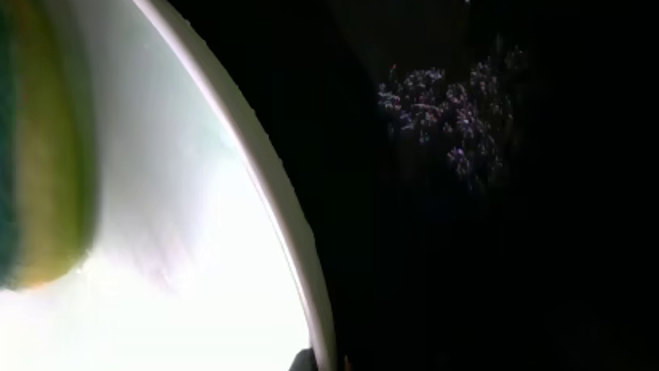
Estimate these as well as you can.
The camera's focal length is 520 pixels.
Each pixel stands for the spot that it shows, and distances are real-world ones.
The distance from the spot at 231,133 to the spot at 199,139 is 1.2 cm.
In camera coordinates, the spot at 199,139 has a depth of 9.2 cm.
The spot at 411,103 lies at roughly 8.5 cm from the camera.
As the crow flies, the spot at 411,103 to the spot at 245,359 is 5.8 cm.
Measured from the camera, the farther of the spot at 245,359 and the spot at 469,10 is the spot at 245,359.
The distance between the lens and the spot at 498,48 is 7.8 cm.
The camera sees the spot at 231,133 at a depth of 8.2 cm.
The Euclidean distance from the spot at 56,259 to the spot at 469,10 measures 10.0 cm.
